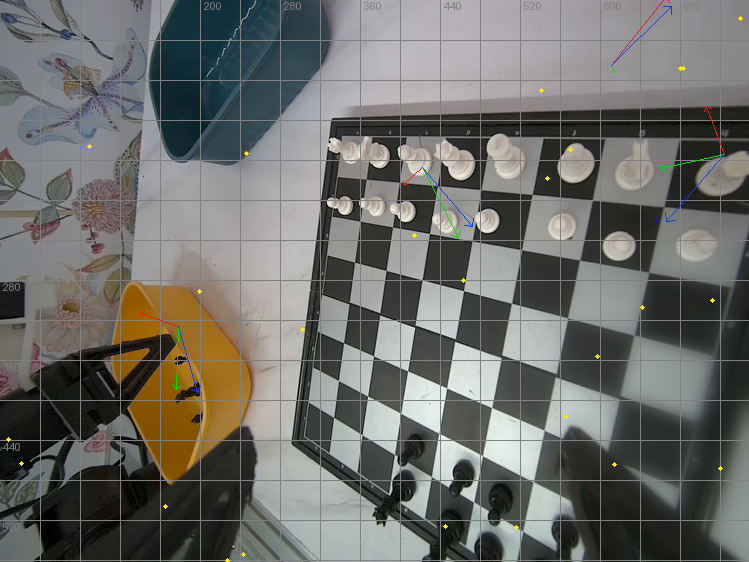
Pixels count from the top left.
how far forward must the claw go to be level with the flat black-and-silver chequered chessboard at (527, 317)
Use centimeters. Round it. 12 cm
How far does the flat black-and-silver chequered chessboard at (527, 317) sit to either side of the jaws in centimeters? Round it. Right by 9 cm
